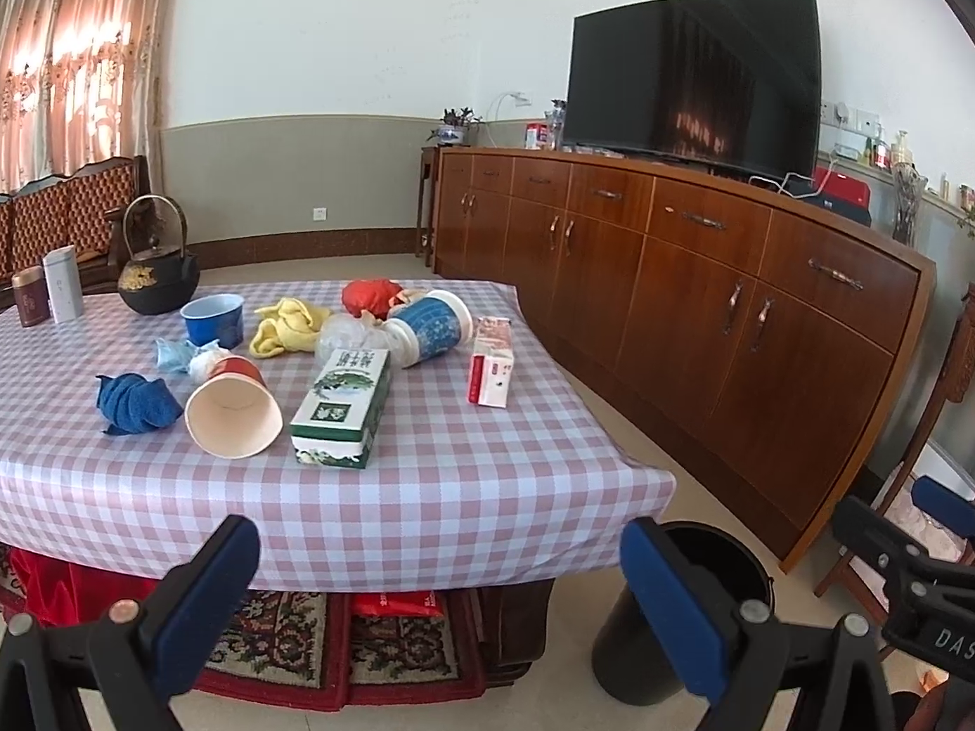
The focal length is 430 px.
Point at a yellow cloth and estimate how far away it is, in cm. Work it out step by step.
Location: (289, 325)
Edges: (285, 349), (296, 298)
Apparent span = √((296 − 285)² + (349 − 298)²) = 52 px
True span ≈ 5.8 cm
Distance = focal length × true span / apparent span = 430 × 5.8 / 52 = 48.0 cm
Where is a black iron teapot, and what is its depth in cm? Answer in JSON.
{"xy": [160, 277], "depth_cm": 54.4}
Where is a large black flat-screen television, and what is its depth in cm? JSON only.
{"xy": [707, 76], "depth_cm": 87.9}
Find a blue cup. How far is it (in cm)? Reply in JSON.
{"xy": [211, 318], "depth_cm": 44.6}
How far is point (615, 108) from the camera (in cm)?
130.4
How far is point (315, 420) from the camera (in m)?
0.30
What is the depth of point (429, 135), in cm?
251.3
